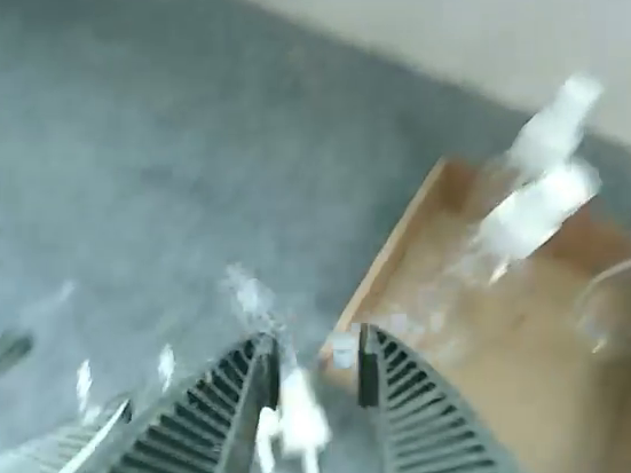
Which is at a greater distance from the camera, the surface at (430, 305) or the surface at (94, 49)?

The surface at (94, 49).

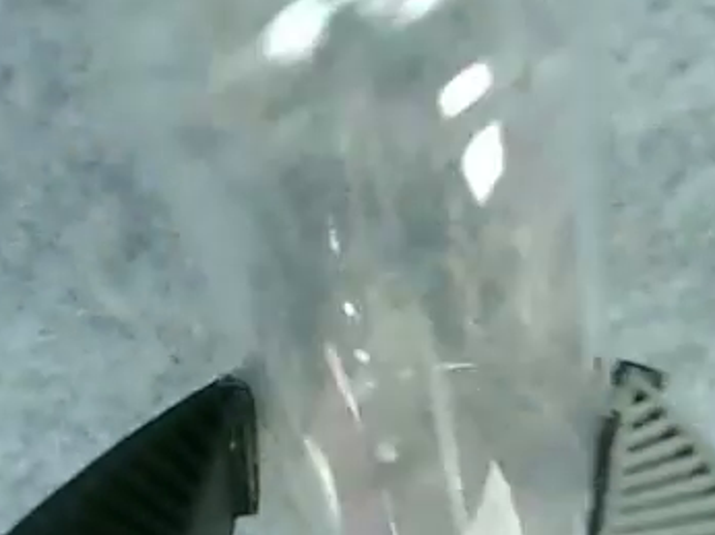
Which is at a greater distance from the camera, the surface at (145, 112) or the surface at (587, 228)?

The surface at (587, 228).

